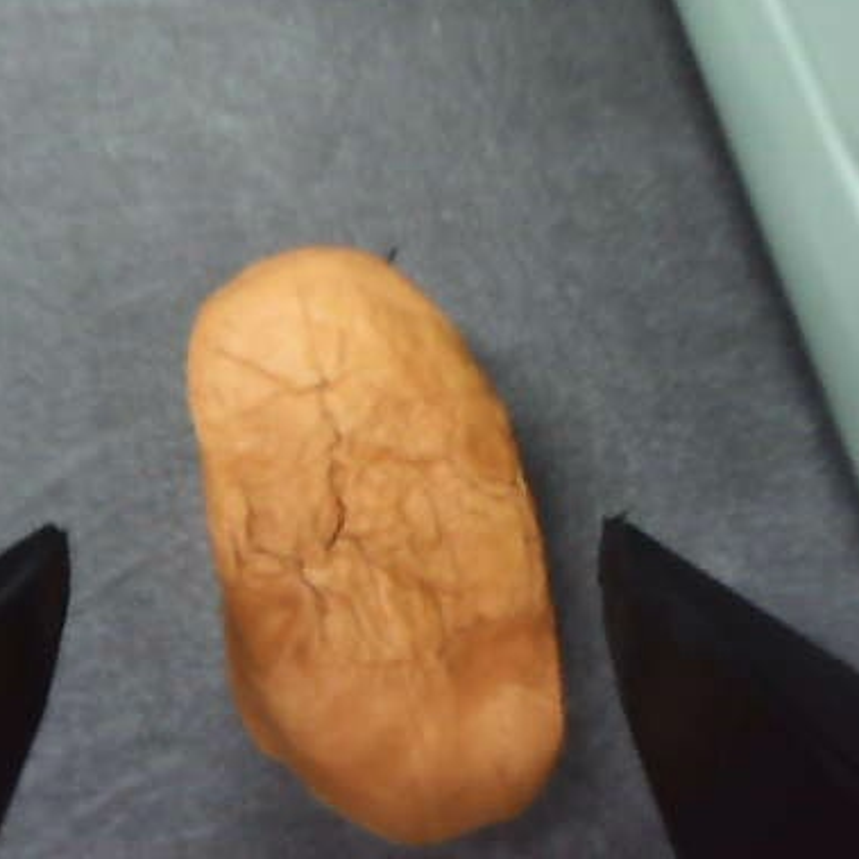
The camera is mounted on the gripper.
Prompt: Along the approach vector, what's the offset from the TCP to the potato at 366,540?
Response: 1.8 cm

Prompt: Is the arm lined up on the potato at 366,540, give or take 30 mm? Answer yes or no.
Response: Yes

